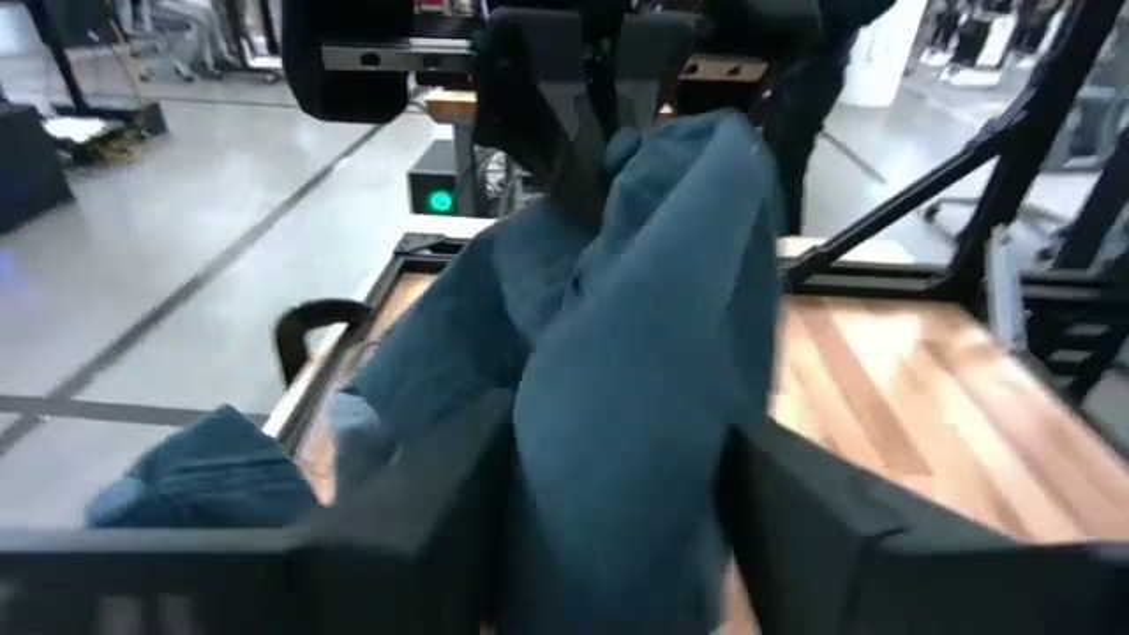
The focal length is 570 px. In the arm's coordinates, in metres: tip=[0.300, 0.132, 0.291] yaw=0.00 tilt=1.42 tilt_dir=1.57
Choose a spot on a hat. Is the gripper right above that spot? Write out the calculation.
Hat: pixel (616, 440)
Spot straight below the gripper: (621, 421)
Gap right in the picture: about -0.002 m
Gap up in the picture: about -0.018 m
Picture right, in the arm's axes = (cos(yaw), sin(yaw)) = (cos(0.00), sin(0.00)) = (1.000, 0.000)
Picture up, in the arm's axes = (-sin(yaw), cos(yaw)) = (0.000, 1.000)
Move = gap right * picture right + gap up * picture up = -0.002 * (1.000, 0.000) + (-0.018) * (0.000, 1.000) = (-0.002, -0.018) m
Goal = tip + move = (0.300, 0.132) + (-0.002, -0.018) = (0.298, 0.114) m
Distance to move = sqrt((-0.002)^2 + (-0.018)^2) = 0.018 m
Lined up (within 0.02 m)? 0.018 < 0.02, so yes
